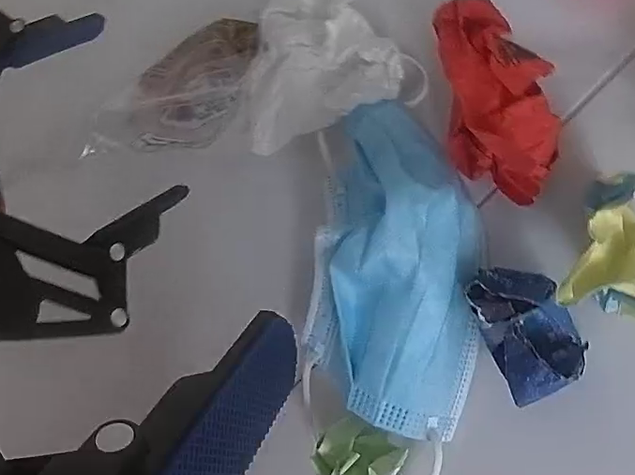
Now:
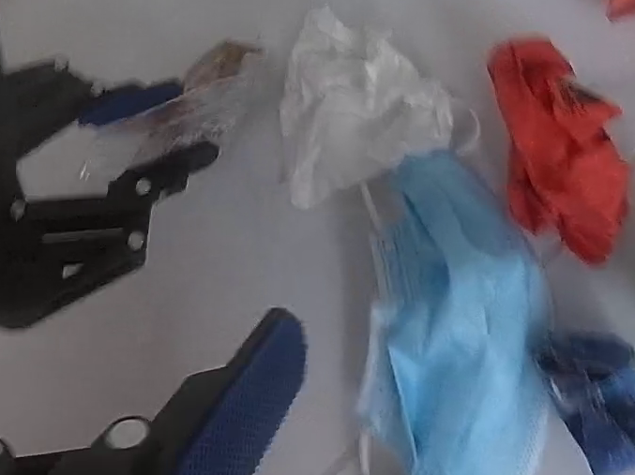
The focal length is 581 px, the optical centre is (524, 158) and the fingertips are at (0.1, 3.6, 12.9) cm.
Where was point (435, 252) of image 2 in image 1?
[377, 185]
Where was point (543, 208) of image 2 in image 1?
[479, 154]
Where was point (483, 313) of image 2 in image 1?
[415, 238]
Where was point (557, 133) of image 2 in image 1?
[492, 83]
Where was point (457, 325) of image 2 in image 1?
[391, 248]
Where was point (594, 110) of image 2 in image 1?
[528, 65]
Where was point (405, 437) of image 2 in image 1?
[343, 361]
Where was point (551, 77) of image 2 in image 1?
[489, 33]
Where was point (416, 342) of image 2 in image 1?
[354, 262]
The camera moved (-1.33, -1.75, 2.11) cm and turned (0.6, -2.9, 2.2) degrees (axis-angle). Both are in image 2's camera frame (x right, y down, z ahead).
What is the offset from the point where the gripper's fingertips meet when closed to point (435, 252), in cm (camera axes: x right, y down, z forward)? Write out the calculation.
In image 1: (377, 185)
Lens distortion: small
Corrected for the turn = (377, 185) rotated by (-0.6, 2.9, -2.2) degrees = (409, 196)
Disparity in y = 196 - 252 = -56 px
Pixels from centre = 196 - 158 = 38 px
Depth = (focal length * move down - pixels from centre * move ahead) / disparity = (581 * (-1.75) - 38 * 2.11) / (-56) = (-1016.75 - 80.18) / (-56) = -1096.93 / (-56) = 19.6 cm
Right of the camera = (x - centre x) * depth / focal length = (435 - 524) * 19.6 / 581 = -3.0 cm
Down from the camera = (y - centre y) * depth / focal length = (252 - 158) * 19.6 / 581 = 3.2 cm
From the fingertips = (right, down, depth) - fingertips = (-3.0, 3.2, 19.6) - (0.1, 3.6, 12.9) = (-3.1, -0.4, 6.7) cm
Between the fingers? no
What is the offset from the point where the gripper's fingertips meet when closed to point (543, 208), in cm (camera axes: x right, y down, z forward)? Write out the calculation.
In image 1: (479, 154)
Lens distortion: small
Corrected for the turn = (479, 154) rotated by (-0.6, 2.9, -2.2) degrees = (508, 161)
Disparity in y = 161 - 208 = -47 px
Pixels from centre = 161 - 158 = 3 px
Depth = (focal length * move down - pixels from centre * move ahead) / disparity = (581 * (-1.75) - 3 * 2.11) / (-47) = (-1016.75 - 6.33) / (-47) = -1023.08 / (-47) = 21.8 cm
Right of the camera = (x - centre x) * depth / focal length = (543 - 524) * 21.8 / 581 = 0.7 cm
Down from the camera = (y - centre y) * depth / focal length = (208 - 158) * 21.8 / 581 = 1.9 cm
From the fingertips = (right, down, depth) - fingertips = (0.7, 1.9, 21.8) - (0.1, 3.6, 12.9) = (0.6, -1.7, 8.9) cm
Between the fingers? no
